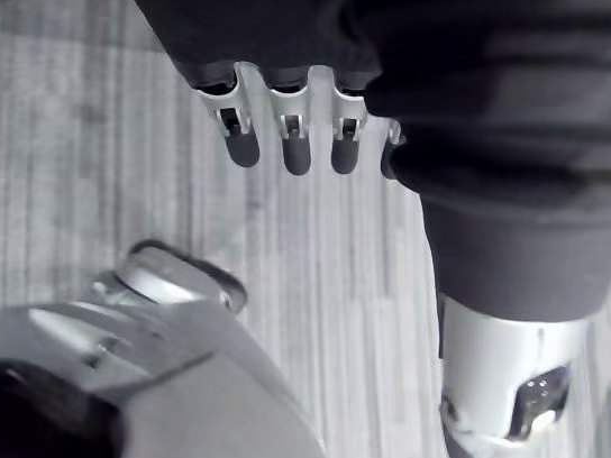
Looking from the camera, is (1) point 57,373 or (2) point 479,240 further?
(1) point 57,373

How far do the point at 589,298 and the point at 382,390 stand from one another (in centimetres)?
61.7

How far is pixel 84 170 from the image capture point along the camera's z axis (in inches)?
20.66

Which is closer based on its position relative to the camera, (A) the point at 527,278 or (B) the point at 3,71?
(A) the point at 527,278

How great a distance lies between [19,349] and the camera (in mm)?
162

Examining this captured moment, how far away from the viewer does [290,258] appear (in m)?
0.591

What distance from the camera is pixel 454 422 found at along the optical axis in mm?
99

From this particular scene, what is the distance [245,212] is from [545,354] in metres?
0.524

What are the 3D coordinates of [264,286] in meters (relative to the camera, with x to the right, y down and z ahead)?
(-0.068, 0.098, 0.576)

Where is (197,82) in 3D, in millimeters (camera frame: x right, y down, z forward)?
(-36, -50, 120)

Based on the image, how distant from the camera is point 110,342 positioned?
18.0cm

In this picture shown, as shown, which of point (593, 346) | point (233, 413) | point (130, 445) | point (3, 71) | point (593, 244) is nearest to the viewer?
point (593, 244)

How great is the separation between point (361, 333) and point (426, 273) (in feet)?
0.585

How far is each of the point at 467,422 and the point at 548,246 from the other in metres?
0.060

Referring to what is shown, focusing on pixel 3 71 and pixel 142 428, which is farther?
pixel 3 71

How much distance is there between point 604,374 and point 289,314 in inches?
29.34

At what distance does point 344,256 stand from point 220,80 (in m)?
0.517

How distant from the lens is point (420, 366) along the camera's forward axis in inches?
25.20

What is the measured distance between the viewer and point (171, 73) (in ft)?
1.847

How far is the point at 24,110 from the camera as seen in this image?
51.0cm

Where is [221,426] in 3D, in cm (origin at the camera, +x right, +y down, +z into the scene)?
(-4.0, 9.5, 16.3)

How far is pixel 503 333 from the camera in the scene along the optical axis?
82 millimetres

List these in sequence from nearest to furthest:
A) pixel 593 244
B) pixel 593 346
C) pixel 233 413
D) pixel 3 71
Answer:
pixel 593 244, pixel 233 413, pixel 3 71, pixel 593 346
